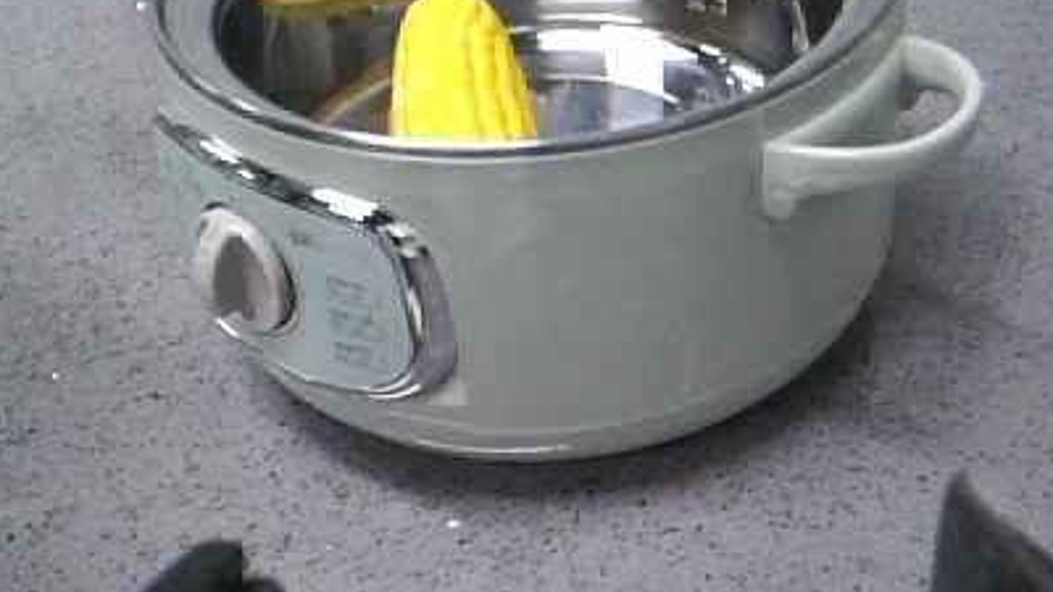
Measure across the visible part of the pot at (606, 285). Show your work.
Actual size ~ 22.8 cm
Edge pixels: (178, 215), (933, 42)
Size in pixels = sqrt((933 - 178)**2 + (215 - 42)**2) = 775 px
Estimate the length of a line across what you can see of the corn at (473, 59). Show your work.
Actual size ~ 4.2 cm
Edge pixels: (396, 59), (517, 59)
Size in pixels = 517 - 396 = 121 px
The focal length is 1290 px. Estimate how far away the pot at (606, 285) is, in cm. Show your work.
Distance from the camera = focal length * actual size / size in pixels = 1290 * 22.8 / 775 = 38.0 cm
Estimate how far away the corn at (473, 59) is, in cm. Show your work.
Distance from the camera = focal length * actual size / size in pixels = 1290 * 4.2 / 121 = 44.8 cm
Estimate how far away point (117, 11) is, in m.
0.69
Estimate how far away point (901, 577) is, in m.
0.38
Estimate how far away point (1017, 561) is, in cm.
10.1
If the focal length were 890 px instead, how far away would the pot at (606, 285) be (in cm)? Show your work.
Distance from the camera = focal length * actual size / size in pixels = 890 * 22.8 / 775 = 26.2 cm
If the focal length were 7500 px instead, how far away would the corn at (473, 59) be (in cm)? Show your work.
Distance from the camera = focal length * actual size / size in pixels = 7500 * 4.2 / 121 = 260.3 cm
